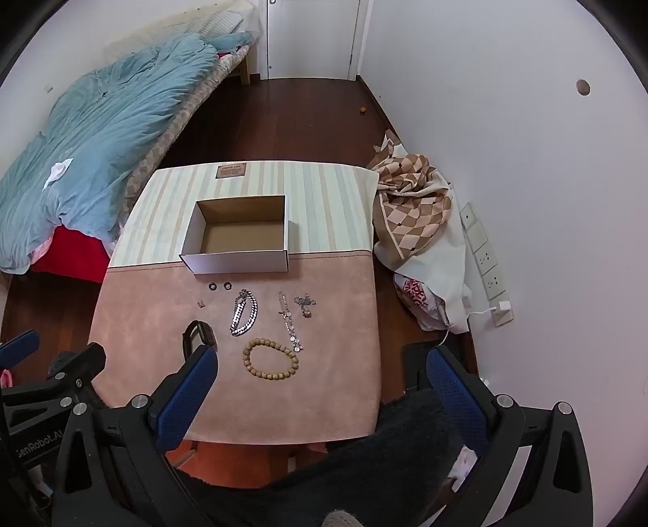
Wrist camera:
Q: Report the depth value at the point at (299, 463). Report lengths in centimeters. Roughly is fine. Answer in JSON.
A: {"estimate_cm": 63}
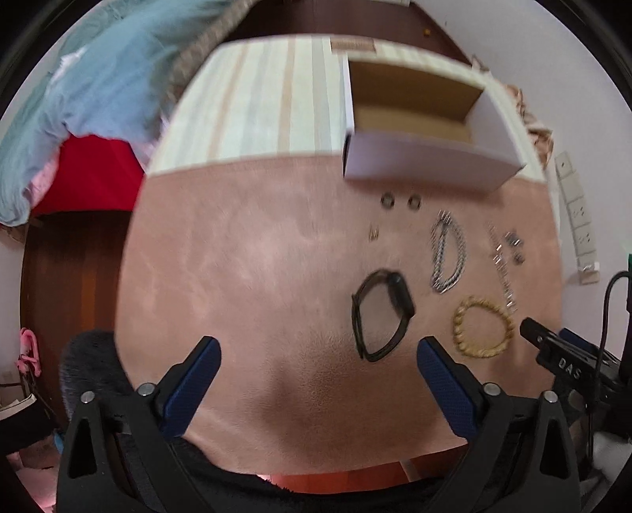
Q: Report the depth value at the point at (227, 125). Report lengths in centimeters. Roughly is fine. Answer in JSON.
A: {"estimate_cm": 24}
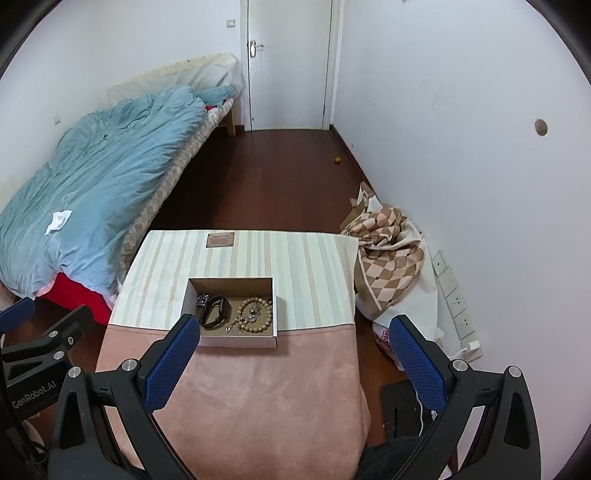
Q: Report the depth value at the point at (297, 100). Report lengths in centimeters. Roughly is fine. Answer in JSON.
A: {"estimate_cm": 200}
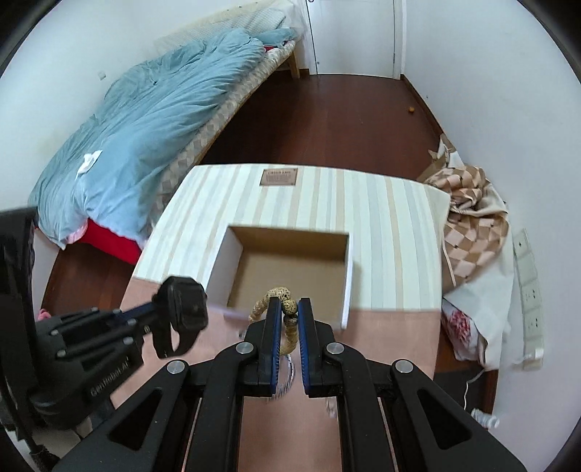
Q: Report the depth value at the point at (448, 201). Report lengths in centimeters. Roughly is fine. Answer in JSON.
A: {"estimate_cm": 39}
